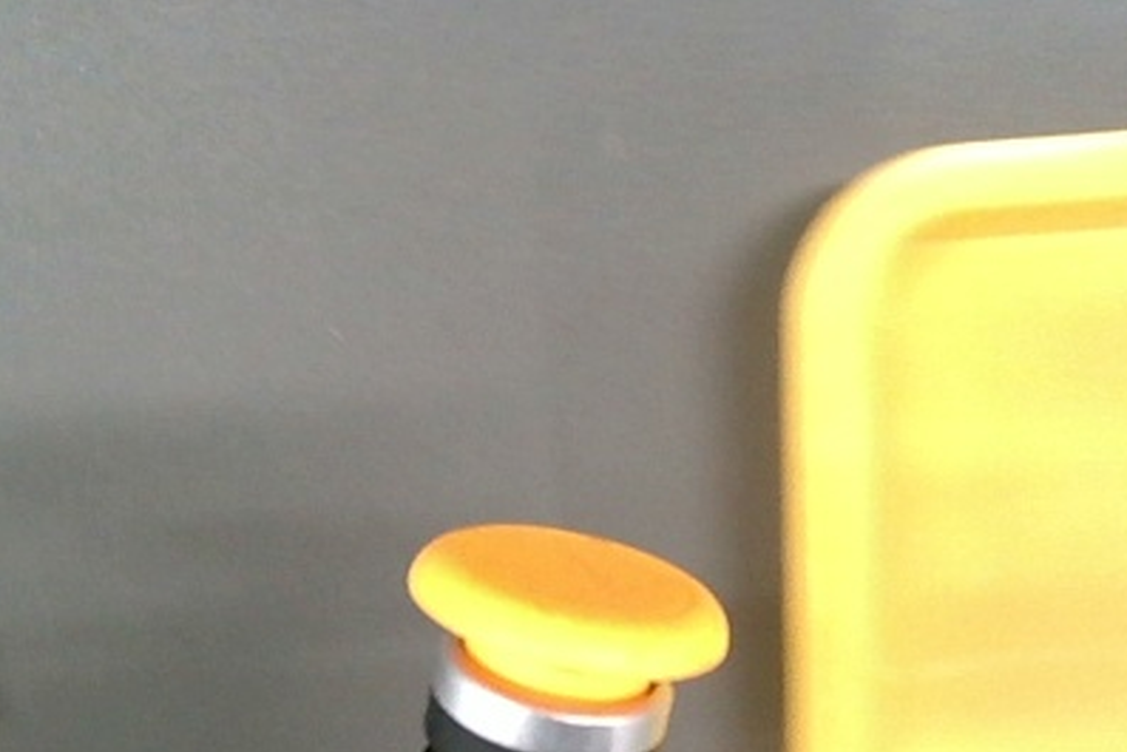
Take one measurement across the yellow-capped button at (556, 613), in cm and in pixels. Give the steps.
Real span: about 4.0 cm
Opposite edges: (410, 580), (725, 652)
Span in the image = sqrt((725 - 410)^2 + (652 - 580)^2) = 323 px
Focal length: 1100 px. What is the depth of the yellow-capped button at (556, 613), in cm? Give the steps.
Distance from the camera = focal length * real span / span in the image = 1100 * 4.0 / 323 = 13.6 cm
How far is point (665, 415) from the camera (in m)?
0.28
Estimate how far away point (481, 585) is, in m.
0.13
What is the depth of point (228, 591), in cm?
29.9
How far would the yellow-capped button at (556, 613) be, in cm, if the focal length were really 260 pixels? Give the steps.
Distance from the camera = focal length * real span / span in the image = 260 * 4.0 / 323 = 3.2 cm
